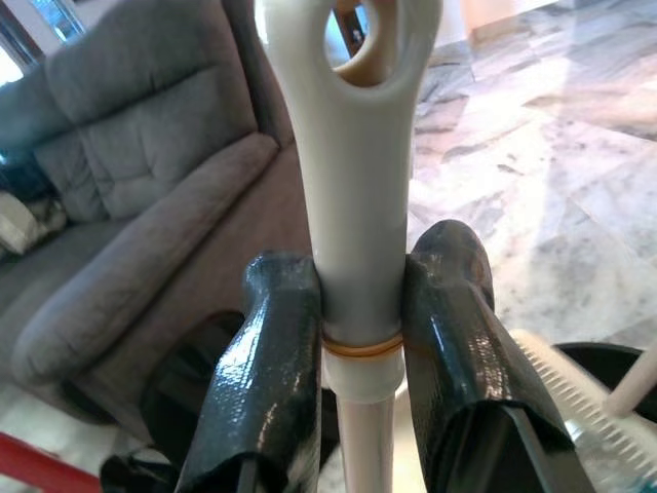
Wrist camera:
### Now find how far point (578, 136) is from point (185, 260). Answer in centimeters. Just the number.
128.9

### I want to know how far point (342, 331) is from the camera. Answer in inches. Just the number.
3.7

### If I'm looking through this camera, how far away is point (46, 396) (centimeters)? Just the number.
90.4

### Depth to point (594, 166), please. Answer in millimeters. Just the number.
1224

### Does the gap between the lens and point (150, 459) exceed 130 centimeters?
No.

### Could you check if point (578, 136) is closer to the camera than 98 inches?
Yes.

